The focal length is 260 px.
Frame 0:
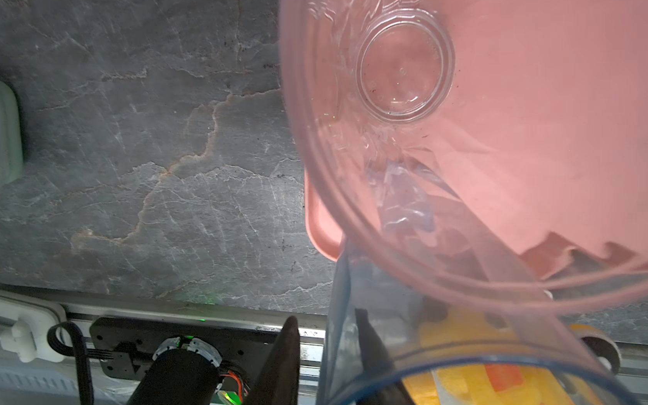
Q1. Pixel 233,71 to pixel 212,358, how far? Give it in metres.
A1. 0.238 m.

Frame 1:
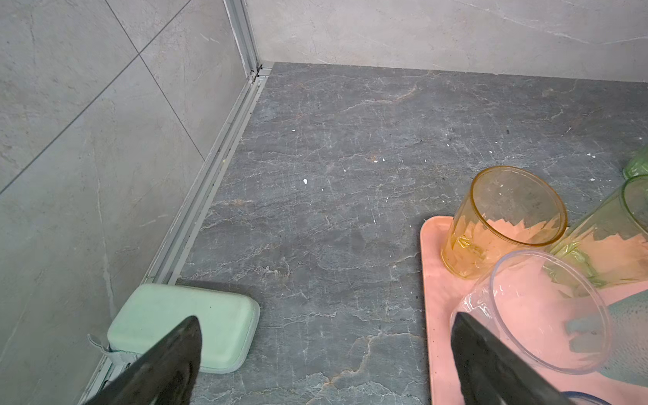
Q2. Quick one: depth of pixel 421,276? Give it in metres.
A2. 0.358 m.

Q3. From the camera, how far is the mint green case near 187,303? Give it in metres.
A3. 0.322 m.

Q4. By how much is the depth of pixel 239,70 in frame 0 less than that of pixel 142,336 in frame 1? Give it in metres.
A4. 0.140 m.

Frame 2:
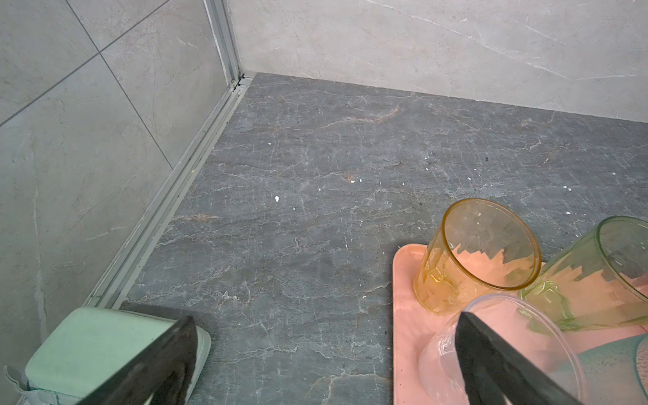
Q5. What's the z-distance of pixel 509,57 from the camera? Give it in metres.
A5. 0.509 m.

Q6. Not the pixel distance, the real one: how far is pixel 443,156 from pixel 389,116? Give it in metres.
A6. 0.133 m.

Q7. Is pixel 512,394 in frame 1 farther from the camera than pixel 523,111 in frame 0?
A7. No.

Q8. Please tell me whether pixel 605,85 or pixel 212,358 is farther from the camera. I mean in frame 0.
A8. Pixel 212,358.

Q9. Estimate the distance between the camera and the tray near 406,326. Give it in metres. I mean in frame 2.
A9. 0.323 m.

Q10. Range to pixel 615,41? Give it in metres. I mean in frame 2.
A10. 0.455 m.

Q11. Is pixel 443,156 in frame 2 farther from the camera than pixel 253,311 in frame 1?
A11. Yes.

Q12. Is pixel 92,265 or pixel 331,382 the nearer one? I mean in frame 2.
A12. Pixel 331,382.

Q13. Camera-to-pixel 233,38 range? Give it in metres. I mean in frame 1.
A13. 0.580 m.

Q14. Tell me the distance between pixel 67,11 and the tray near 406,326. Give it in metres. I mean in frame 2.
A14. 0.524 m.

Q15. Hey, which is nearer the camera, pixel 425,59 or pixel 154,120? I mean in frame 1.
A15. Pixel 154,120.

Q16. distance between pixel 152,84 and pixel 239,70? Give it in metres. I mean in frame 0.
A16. 0.063 m.

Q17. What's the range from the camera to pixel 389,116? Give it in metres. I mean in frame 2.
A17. 0.531 m.

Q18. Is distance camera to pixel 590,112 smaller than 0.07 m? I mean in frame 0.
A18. No.

